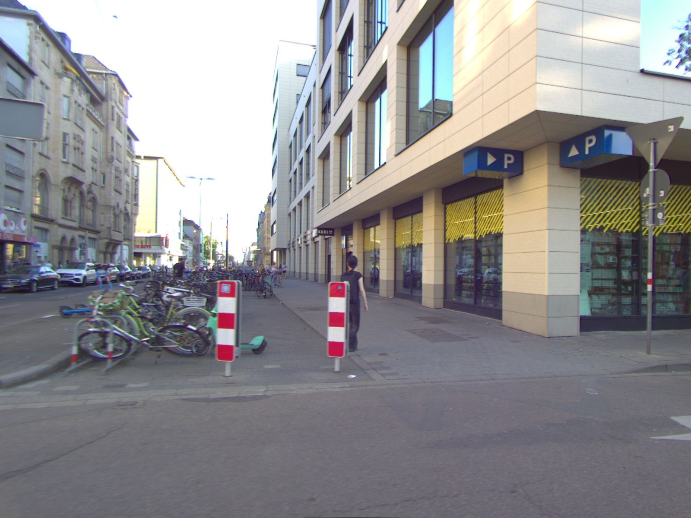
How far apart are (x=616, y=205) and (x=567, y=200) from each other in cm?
169

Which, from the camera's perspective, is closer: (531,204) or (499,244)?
(531,204)

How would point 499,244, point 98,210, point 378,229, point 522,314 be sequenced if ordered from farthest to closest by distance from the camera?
point 98,210 > point 378,229 > point 499,244 > point 522,314

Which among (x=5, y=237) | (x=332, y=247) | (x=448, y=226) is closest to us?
(x=448, y=226)

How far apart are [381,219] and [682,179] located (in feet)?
35.1

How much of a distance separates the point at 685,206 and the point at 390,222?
33.9 ft

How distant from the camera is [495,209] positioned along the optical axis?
1079cm

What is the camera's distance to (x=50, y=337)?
7.16 m

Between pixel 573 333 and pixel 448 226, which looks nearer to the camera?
pixel 573 333

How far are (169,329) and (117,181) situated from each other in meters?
59.4

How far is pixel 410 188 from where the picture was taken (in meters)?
14.4

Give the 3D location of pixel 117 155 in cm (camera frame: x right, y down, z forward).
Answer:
(-2997, -1312, 5713)

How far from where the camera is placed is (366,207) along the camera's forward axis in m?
19.1

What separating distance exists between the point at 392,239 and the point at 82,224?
4313 centimetres

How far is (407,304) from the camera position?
1399cm

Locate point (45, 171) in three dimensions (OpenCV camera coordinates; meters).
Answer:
(-26.81, -7.57, 39.01)

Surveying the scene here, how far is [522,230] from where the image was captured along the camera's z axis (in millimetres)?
9094

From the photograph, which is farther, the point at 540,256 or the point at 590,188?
the point at 590,188

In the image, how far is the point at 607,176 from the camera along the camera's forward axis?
9.27m

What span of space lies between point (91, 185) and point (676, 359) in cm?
5735

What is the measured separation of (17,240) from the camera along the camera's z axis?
115 feet

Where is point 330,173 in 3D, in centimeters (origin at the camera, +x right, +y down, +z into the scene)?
(-79, -440, 2278)

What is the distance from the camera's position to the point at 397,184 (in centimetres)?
1360
